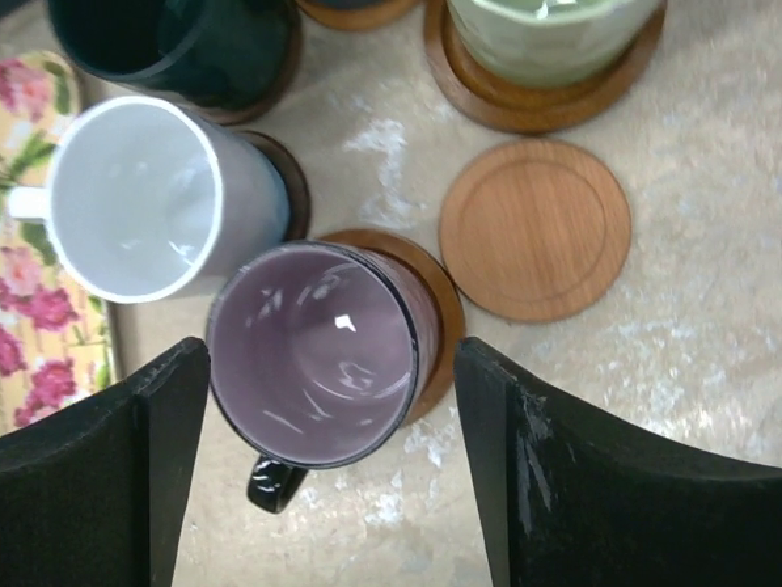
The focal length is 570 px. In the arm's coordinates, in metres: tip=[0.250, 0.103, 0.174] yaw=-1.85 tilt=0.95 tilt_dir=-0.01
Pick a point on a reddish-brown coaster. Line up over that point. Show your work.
Reddish-brown coaster: pixel (442, 298)
Going straight down, the gripper lands at: (425, 323)
Error right in the image ≈ 0.004 m
Error up in the image ≈ 0.012 m
Image right, in the arm's axes = (cos(yaw), sin(yaw)) = (cos(-1.85), sin(-1.85)) = (-0.276, -0.961)
Image up, in the arm's axes = (-sin(yaw), cos(yaw)) = (0.961, -0.276)
Move = error right × image right + error up × image up = 0.004 × (-0.276, -0.961) + 0.012 × (0.961, -0.276) = (0.010, -0.007) m
Goal = tip + move = (0.250, 0.103) + (0.010, -0.007) = (0.260, 0.096) m
Distance to move = √(0.010² + (-0.007)²) = 0.012 m
Lined up before moving (within 0.02 m)? 0.012 < 0.02, so yes
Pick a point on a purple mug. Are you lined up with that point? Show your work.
Purple mug: pixel (308, 307)
Going straight down, the gripper lands at: (425, 323)
Error right in the image ≈ -0.064 m
Error up in the image ≈ 0.007 m
Image right, in the arm's axes = (cos(yaw), sin(yaw)) = (cos(-1.85), sin(-1.85)) = (-0.276, -0.961)
Image up, in the arm's axes = (-sin(yaw), cos(yaw)) = (0.961, -0.276)
Move = error right × image right + error up × image up = -0.064 × (-0.276, -0.961) + 0.007 × (0.961, -0.276) = (0.024, 0.060) m
Goal = tip + move = (0.250, 0.103) + (0.024, 0.060) = (0.274, 0.163) m
Distance to move = √(0.024² + 0.060²) = 0.065 m
Lined up (within 0.02 m)? 0.065 ≥ 0.02, so no
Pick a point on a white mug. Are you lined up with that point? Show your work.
White mug: pixel (138, 202)
Going straight down, the gripper lands at: (425, 323)
Error right in the image ≈ -0.148 m
Error up in the image ≈ 0.062 m
Image right, in the arm's axes = (cos(yaw), sin(yaw)) = (cos(-1.85), sin(-1.85)) = (-0.276, -0.961)
Image up, in the arm's axes = (-sin(yaw), cos(yaw)) = (0.961, -0.276)
Move = error right × image right + error up × image up = -0.148 × (-0.276, -0.961) + 0.062 × (0.961, -0.276) = (0.100, 0.125) m
Goal = tip + move = (0.250, 0.103) + (0.100, 0.125) = (0.350, 0.228) m
Distance to move = √(0.100² + 0.125²) = 0.160 m
Lined up (within 0.02 m)? 0.160 ≥ 0.02, so no
